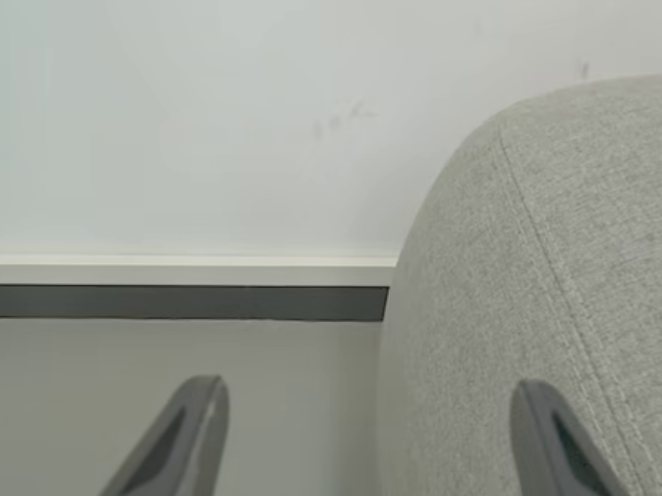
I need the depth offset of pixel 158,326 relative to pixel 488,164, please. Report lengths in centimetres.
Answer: 38.8 cm.
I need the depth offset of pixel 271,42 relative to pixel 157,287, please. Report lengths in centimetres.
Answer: -11.6 cm.
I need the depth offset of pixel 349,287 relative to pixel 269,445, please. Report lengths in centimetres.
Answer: 10.3 cm.
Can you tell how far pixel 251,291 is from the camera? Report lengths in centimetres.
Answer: 68.2 cm.
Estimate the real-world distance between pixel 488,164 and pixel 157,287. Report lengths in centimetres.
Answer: 44.7 cm.
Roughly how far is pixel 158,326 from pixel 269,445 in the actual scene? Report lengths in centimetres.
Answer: 18.1 cm.
